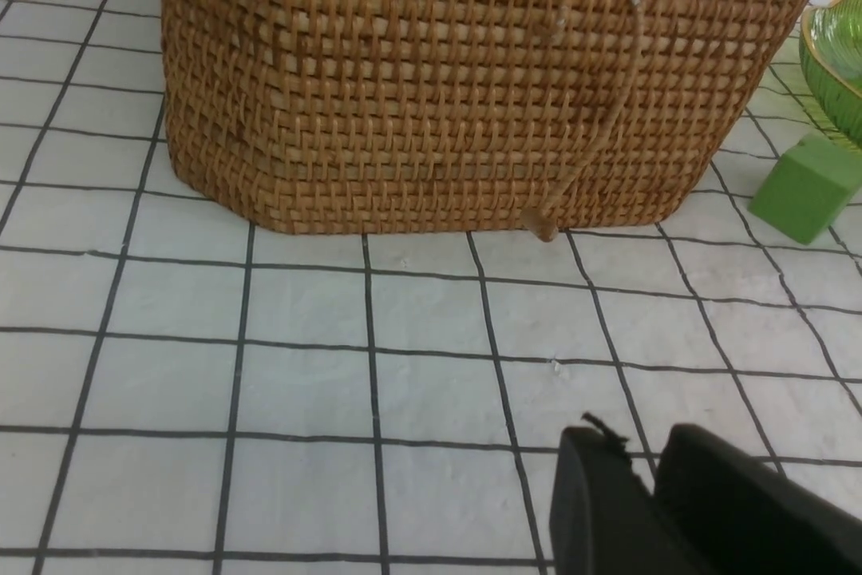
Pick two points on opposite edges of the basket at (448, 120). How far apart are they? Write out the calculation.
Actual size ≈ 24.6 cm
Opposite edges: (165, 119), (736, 119)
Apparent size = 736 − 165 = 571 px
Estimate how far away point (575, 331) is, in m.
0.295
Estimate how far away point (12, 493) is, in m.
0.215
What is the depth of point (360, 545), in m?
0.218
